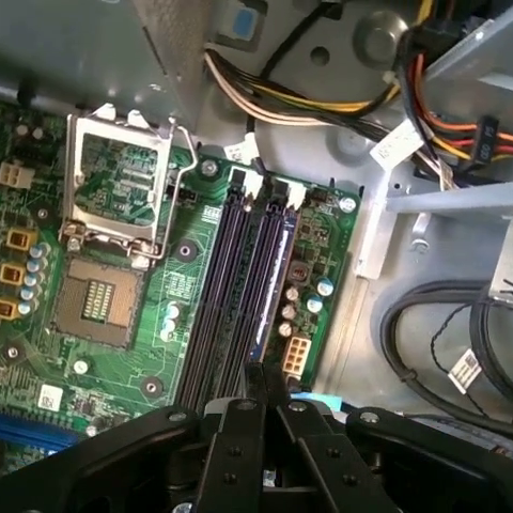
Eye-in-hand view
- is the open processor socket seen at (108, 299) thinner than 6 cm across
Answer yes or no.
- yes
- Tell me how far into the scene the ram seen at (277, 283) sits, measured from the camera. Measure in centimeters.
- 20 cm
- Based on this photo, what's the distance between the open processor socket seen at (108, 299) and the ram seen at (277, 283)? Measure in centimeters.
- 9 cm
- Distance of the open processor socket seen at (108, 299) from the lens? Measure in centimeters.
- 22 cm
